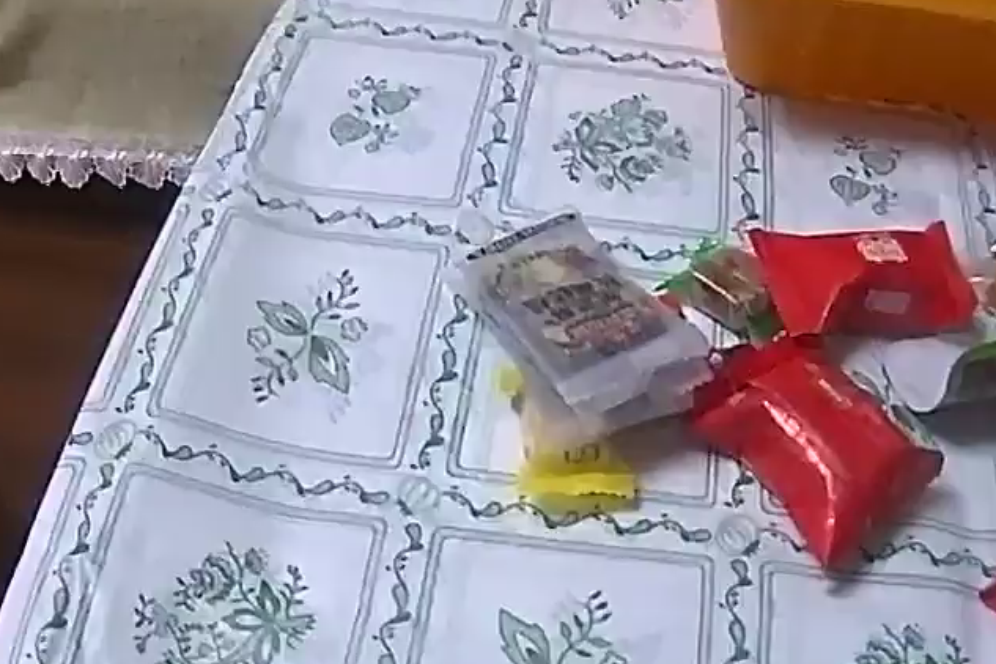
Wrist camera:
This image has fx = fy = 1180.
Question: With pixel x increasing to the right, is the image centre's x minus the larger red packet @ (815, 441)'s x-coordinate positive or negative?
Answer: negative

Question: To shove the larger red packet @ (815, 441) toward the middle of the image, which side of it do you press on, right or left?
Answer: right

